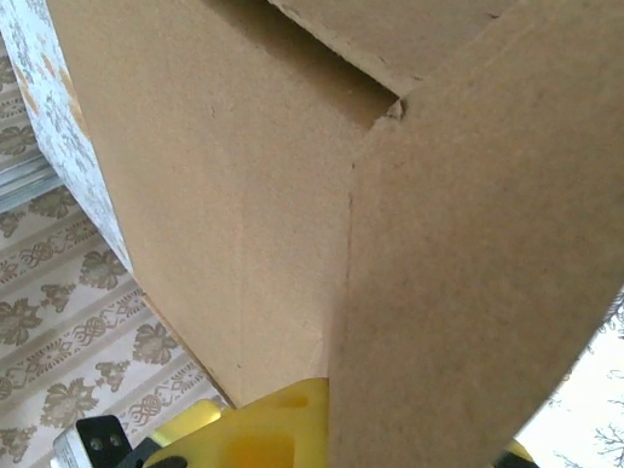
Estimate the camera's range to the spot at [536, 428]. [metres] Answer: Close to 0.178 metres.
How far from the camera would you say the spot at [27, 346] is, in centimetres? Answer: Maybe 67.4 centimetres.
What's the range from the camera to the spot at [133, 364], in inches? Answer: About 27.9 inches from the camera.
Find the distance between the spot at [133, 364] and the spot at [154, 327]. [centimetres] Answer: It's about 6.0 centimetres.
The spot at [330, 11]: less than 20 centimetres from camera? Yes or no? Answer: yes
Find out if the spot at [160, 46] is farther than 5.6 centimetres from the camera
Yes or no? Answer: yes
